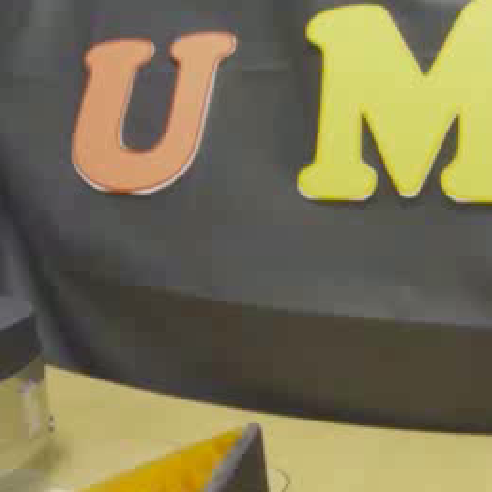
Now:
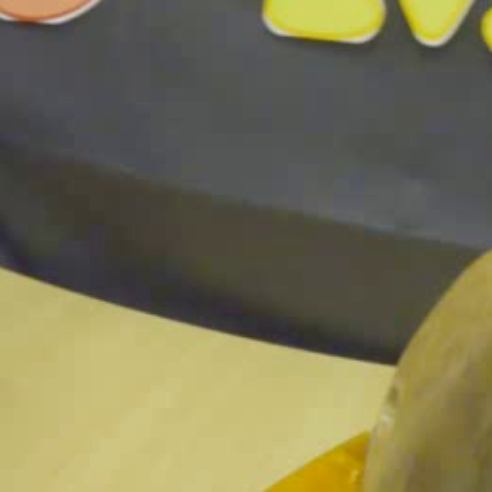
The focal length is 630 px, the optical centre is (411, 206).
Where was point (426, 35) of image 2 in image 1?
[404, 190]
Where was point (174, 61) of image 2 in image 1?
[235, 218]
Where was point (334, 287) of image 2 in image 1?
[355, 370]
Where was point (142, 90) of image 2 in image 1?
[211, 239]
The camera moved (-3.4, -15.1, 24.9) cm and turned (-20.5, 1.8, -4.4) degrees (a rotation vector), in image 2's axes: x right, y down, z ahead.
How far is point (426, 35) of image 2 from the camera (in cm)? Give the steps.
Match in image 1: (404, 190)
Lens distortion: too large to triangulate
Depth by eye: about 52.7 cm
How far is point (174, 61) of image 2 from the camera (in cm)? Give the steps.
Match in image 1: (235, 218)
Lens distortion: too large to triangulate
Depth by eye: about 60.5 cm
